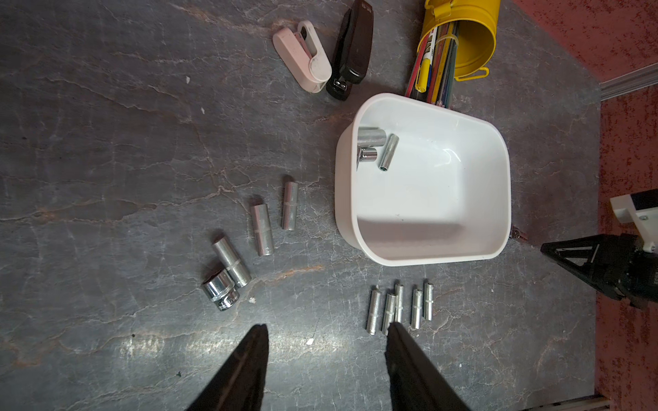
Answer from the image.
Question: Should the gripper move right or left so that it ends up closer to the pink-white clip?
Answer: left

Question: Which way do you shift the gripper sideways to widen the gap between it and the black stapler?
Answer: left

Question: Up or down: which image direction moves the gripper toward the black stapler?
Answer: up

